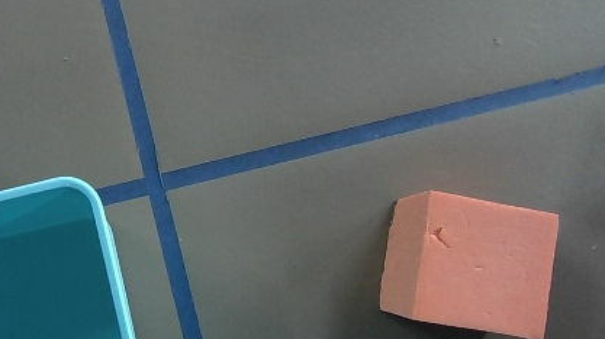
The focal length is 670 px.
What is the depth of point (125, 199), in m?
0.366
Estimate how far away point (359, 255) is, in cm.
36.9
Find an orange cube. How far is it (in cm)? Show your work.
Pixel: (467, 260)
Opposite edges: (388, 249), (550, 275)
Size in the image = √((550 − 388)² + (275 − 249)²) = 164 px
Physical size ≈ 7.7 cm
Depth = focal length × physical size / size in the image = 670 × 7.7 / 164 = 31.5 cm
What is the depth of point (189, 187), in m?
0.368
